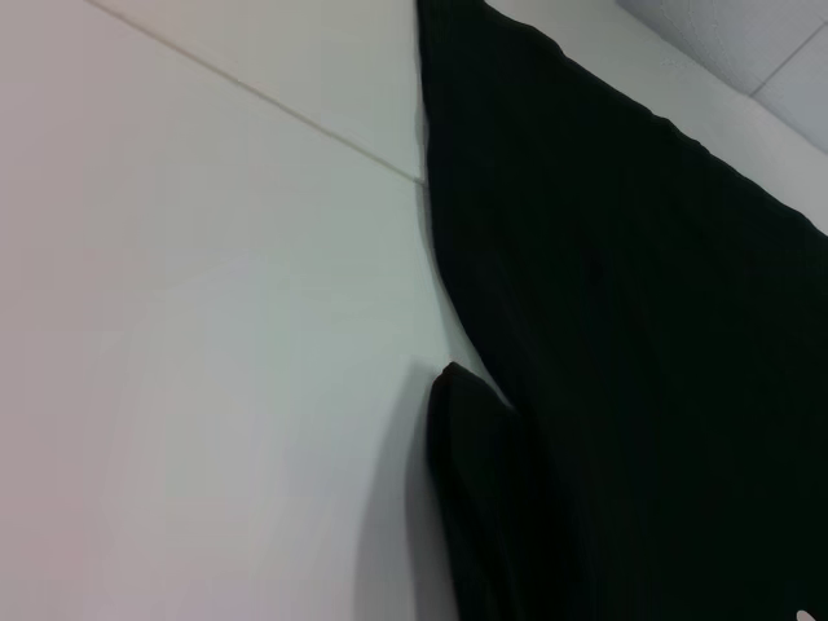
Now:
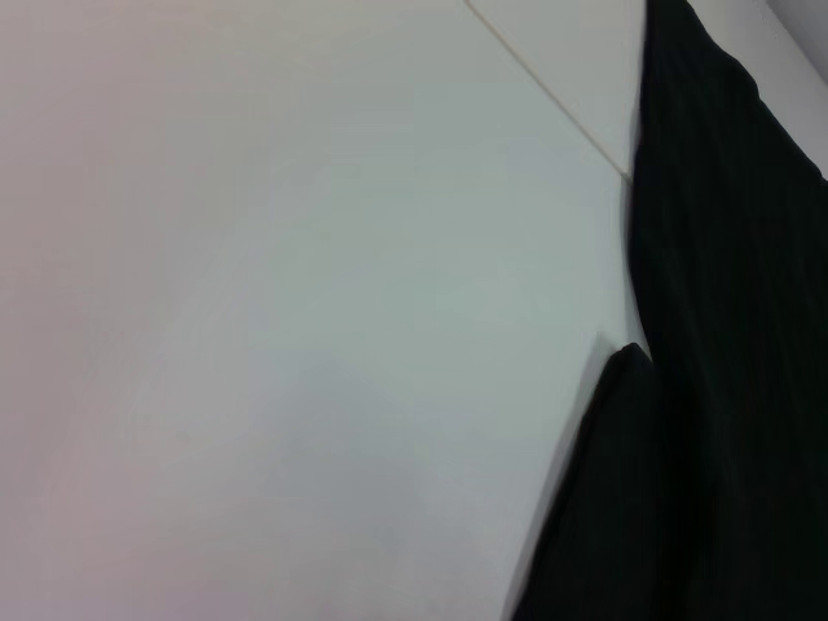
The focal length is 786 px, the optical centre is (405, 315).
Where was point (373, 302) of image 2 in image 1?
[81, 435]
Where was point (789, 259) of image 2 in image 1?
[630, 208]
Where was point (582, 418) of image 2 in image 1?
[406, 469]
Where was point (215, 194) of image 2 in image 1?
out of view
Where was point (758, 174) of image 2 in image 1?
[577, 132]
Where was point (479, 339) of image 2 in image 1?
[248, 427]
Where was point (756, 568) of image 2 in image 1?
[649, 565]
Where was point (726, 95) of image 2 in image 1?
[524, 63]
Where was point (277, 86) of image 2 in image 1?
out of view
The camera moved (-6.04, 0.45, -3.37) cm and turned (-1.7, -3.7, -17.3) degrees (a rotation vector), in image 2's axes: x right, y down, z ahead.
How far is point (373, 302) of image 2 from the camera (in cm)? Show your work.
In image 1: (81, 435)
Lens distortion: small
Without the rotation = (81, 435) rotated by (1.7, 3.7, 17.3) degrees = (122, 318)
Shift in x = 122 - 373 = -251 px
Pixels from centre = 122 - 405 = -283 px
Depth = (focal length · move right - pixels from centre · move ahead) / shift = (786 · (-6.04) - (-283) · (-3.37)) / (-251) = (-4747.44 - 953.71) / (-251) = -5701.15 / (-251) = 22.7 cm
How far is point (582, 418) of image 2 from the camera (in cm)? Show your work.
In image 1: (406, 469)
Lens distortion: small
Without the rotation = (406, 469) rotated by (1.7, 3.7, 17.3) degrees = (414, 446)
Shift in x = 414 - 582 = -168 px
Pixels from centre = 414 - 405 = 9 px
Depth = (focal length · move right - pixels from centre · move ahead) / shift = (786 · (-6.04) - 9 · (-3.37)) / (-168) = (-4747.44 - (-30.33)) / (-168) = -4717.11 / (-168) = 28.1 cm
